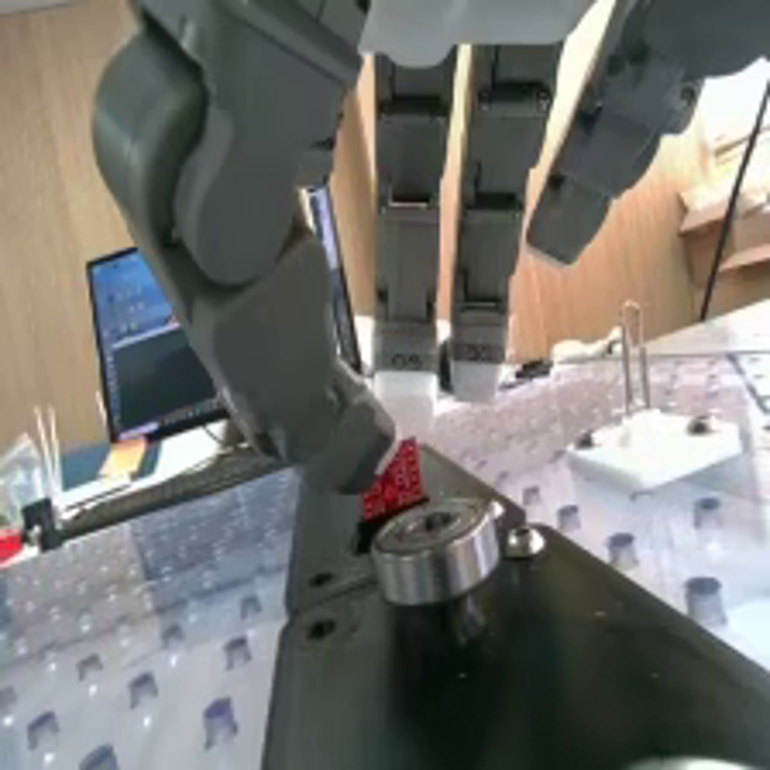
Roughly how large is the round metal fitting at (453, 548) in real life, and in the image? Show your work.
Actual size ≈ 2.2 cm
Endpoints: (375, 564), (496, 540)
Size in the image = √((496 - 375)² + (564 - 540)²) = 123 px
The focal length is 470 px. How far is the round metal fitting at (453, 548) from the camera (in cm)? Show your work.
Distance from the camera = focal length · actual size / size in the image = 470 · 2.2 / 123 = 8.4 cm
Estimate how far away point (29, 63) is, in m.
2.486
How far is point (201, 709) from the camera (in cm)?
10.7
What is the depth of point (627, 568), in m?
0.106
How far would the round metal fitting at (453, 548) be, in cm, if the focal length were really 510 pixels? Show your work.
Distance from the camera = focal length · actual size / size in the image = 510 · 2.2 / 123 = 9.1 cm
